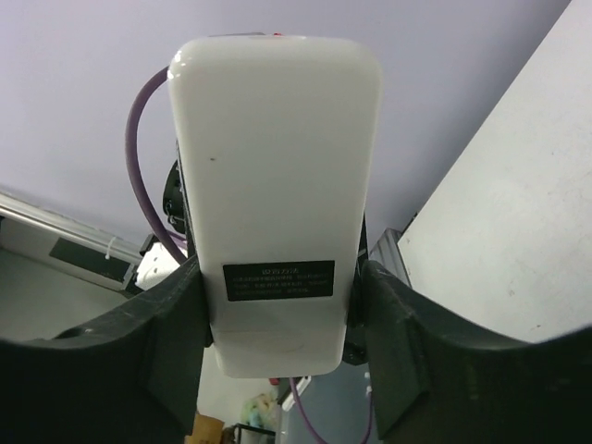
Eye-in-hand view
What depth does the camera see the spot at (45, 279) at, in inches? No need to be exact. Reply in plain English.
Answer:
The z-distance from the camera to the spot at (45, 279) is 120 inches.
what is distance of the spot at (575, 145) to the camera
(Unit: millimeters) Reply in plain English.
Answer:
From the lens, the spot at (575, 145) is about 398 millimeters away.
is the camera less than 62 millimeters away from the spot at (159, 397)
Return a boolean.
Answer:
False
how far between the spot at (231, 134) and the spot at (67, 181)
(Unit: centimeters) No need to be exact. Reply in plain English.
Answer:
The distance from the spot at (231, 134) to the spot at (67, 181) is 87 centimeters.
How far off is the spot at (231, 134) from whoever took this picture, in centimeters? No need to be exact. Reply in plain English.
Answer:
The camera is separated from the spot at (231, 134) by 9 centimeters.
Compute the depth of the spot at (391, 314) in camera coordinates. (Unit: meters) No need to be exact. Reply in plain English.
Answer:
The estimated depth of the spot at (391, 314) from the camera is 0.09 meters.
